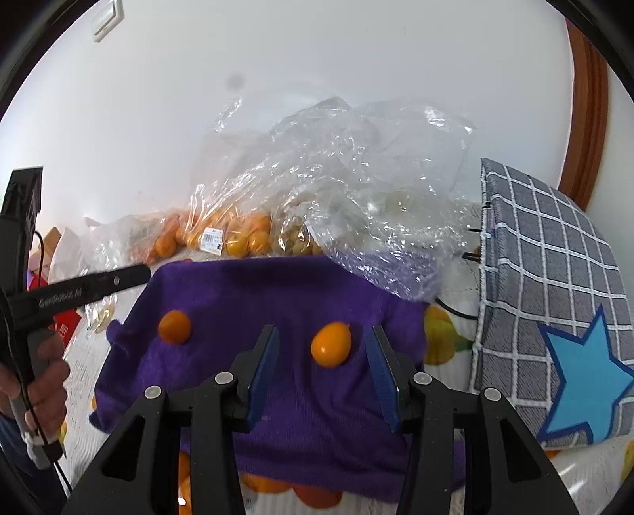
farthest of the oval kumquat at column 331, row 344 and pixel column 203, row 357 ... pixel column 203, row 357
farthest of the empty crumpled bag at column 369, row 198 and pixel column 360, row 408 ... empty crumpled bag at column 369, row 198
farthest of pixel column 526, row 332 and the round mandarin at column 174, row 326 ... round mandarin at column 174, row 326
farthest of pixel column 436, row 153 and the purple towel at column 277, row 289 ... purple towel at column 277, row 289
farthest of pixel column 510, row 329 and pixel column 342, row 129 ... pixel column 342, row 129
pixel column 342, row 303 depth (cm) ... 24.1
d(the oval kumquat at column 331, row 344, the purple towel at column 277, row 289) (cm) ... 10.6
